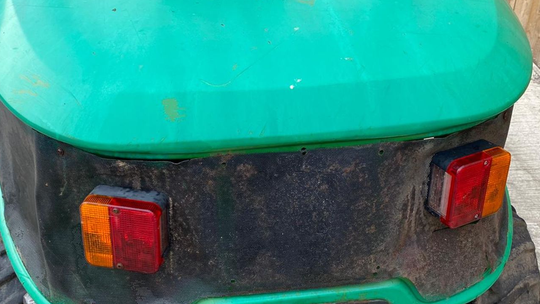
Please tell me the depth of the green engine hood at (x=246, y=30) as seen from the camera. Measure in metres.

1.355 metres

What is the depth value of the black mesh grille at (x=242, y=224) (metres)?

1.371 metres

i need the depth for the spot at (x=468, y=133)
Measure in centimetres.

139.8 centimetres

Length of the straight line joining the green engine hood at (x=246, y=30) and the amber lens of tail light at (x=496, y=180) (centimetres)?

42.2 centimetres

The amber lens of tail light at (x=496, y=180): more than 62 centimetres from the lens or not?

yes

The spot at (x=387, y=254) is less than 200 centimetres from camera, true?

yes

